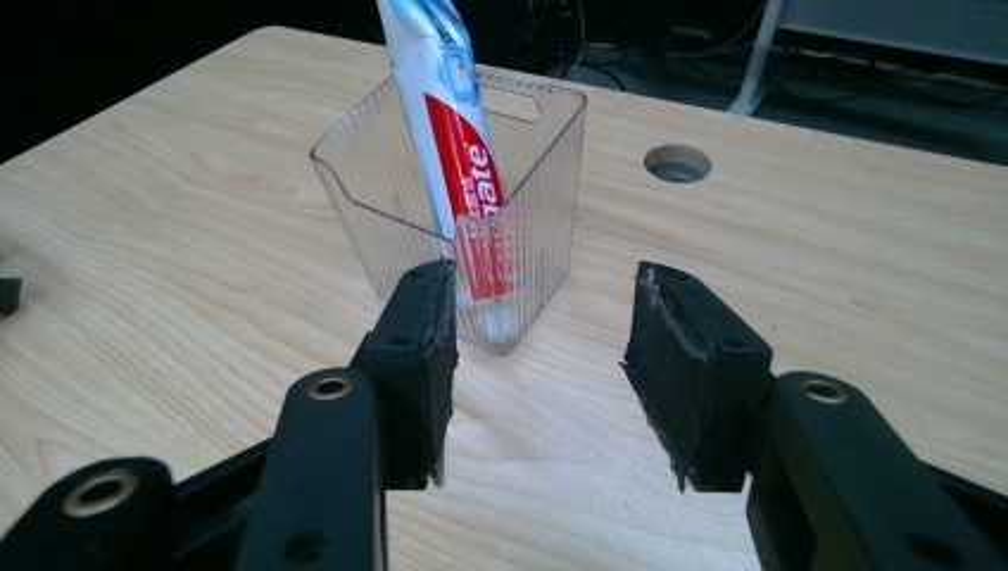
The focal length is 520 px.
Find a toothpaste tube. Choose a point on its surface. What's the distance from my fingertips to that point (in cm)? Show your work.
Where the fingertips would meet: pixel (543, 315), depth ≈ 11.2 cm
Toothpaste tube: pixel (429, 32), depth ≈ 24.9 cm
Forward = object depth - fingertip depth = 24.9 - 11.2 = 13.7 cm
Right of the fingertips ≈ -4.5 cm
Down from the fingertips ≈ -12.9 cm
Straight-line distance = √(forward² + right² + down²) = √(13.7² + (-4.5)² + (-12.9)²) = 19.3 cm
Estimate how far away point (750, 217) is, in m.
0.344
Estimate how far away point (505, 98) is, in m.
0.274
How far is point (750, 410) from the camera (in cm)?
7.4
